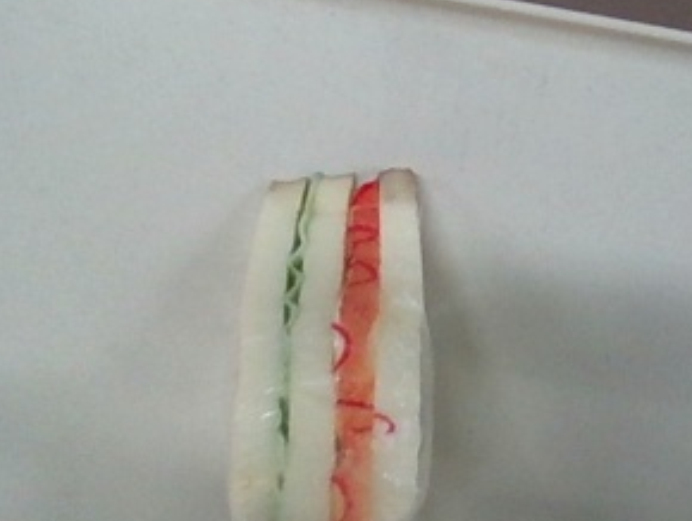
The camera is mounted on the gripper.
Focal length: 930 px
[request] What's the distance to the sandwich at [330, 428] from the camera position? I need it in mm.
[reply] 246 mm.
[request] From this vantage point, how far off is the cream tray at [669, 285]? I need it in mm.
[reply] 292 mm.
[request] At what distance from the camera does the point at [39, 376] appear? I need it in mm.
[reply] 318 mm.
